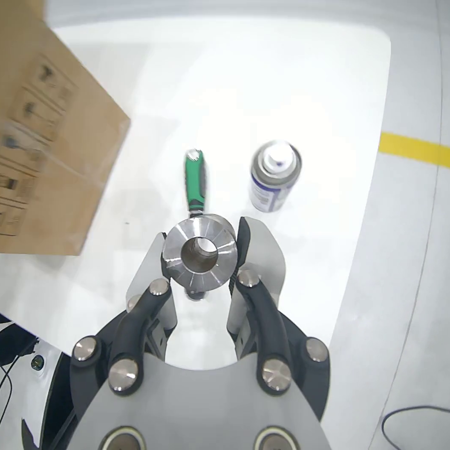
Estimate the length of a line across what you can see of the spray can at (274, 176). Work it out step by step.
True size ≈ 4.1 cm
Endpoints: (250, 171), (296, 181)
Size in the image = √((296 - 250)² + (181 - 171)²) = 47 px
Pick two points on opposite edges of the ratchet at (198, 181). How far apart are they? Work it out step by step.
True size ≈ 2.9 cm
Endpoints: (184, 182), (206, 181)
Size in the image = √((206 - 184)² + (182 - 181)²) = 22 px
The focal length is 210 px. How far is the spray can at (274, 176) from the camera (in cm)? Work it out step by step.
Distance from the camera = focal length · true size / size in the image = 210 · 4.1 / 47 = 18.3 cm
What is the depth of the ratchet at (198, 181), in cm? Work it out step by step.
Distance from the camera = focal length · true size / size in the image = 210 · 2.9 / 22 = 27.7 cm
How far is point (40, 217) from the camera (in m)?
0.25
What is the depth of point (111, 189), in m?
0.33
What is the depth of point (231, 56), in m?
0.30
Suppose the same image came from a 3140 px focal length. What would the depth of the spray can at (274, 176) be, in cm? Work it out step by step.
Distance from the camera = focal length · true size / size in the image = 3140 · 4.1 / 47 = 273.9 cm
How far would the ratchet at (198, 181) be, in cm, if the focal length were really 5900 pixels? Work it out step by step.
Distance from the camera = focal length · true size / size in the image = 5900 · 2.9 / 22 = 777.7 cm
